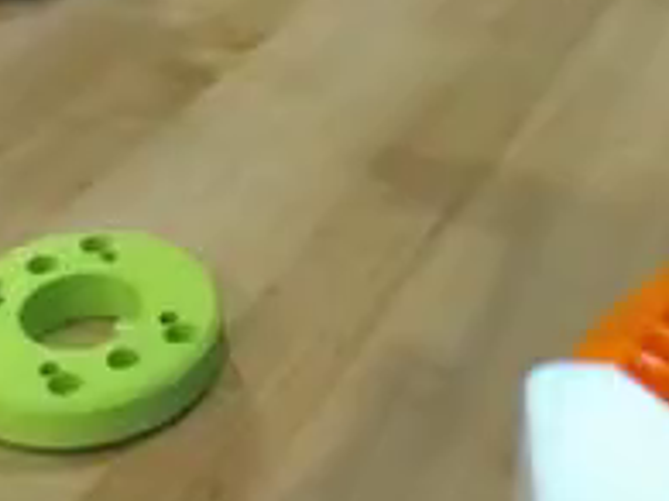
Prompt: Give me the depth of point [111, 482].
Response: 380 mm

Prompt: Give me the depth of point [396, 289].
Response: 448 mm

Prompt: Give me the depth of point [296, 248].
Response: 469 mm

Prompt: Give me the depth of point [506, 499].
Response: 371 mm

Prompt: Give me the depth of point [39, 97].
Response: 557 mm

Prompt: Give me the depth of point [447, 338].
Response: 427 mm

